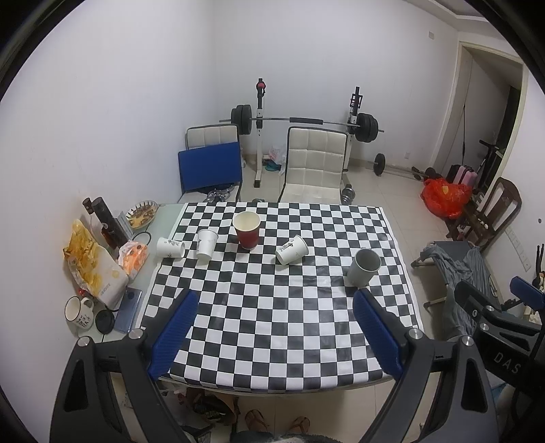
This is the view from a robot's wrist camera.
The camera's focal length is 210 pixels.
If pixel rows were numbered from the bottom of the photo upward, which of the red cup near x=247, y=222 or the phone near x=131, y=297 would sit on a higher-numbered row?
The red cup
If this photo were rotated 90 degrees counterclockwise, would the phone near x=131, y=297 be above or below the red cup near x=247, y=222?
Below
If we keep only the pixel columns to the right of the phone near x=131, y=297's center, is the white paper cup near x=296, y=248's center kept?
Yes
